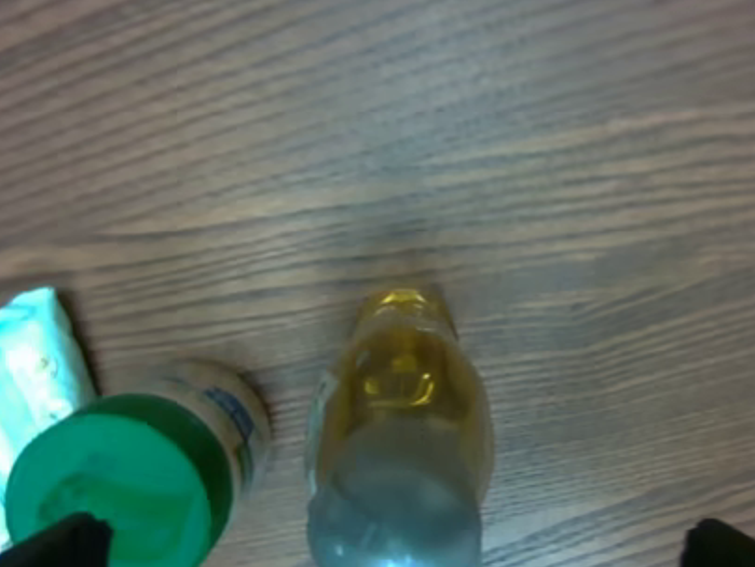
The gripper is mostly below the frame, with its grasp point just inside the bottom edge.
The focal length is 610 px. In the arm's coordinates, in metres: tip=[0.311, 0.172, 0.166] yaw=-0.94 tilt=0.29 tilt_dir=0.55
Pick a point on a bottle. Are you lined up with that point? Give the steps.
Bottle: pixel (401, 442)
Going straight down, the gripper lands at: (408, 529)
Offset right in the picture ≈ -0.002 m
Offset up in the picture ≈ 0.011 m
Picture right, in the arm's axes = (cos(yaw), sin(yaw)) = (cos(-0.94), sin(-0.94)) = (0.590, -0.808)
Picture up, in the arm's axes = (-sin(yaw), cos(yaw)) = (0.808, 0.590)
Move = offset right × picture right + offset up × picture up = -0.002 × (0.590, -0.808) + 0.011 × (0.808, 0.590) = (0.008, 0.008) m
Goal = tip + move = (0.311, 0.172) + (0.008, 0.008) = (0.319, 0.180) m
Distance to move = √(0.008² + 0.008²) = 0.011 m
Lined up (within 0.02 m)? 0.011 < 0.02, so yes
